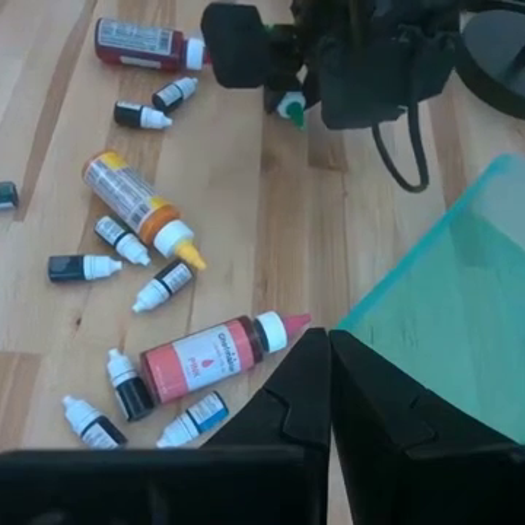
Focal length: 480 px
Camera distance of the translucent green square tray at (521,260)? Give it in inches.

16.9 in

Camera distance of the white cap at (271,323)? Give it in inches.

12.9 in

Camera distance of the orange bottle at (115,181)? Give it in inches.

13.8 in

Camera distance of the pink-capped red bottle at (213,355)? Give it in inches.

12.0 in

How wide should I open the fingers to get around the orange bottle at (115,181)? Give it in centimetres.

3.1 cm

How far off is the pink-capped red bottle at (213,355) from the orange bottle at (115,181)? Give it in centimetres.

15.0 cm

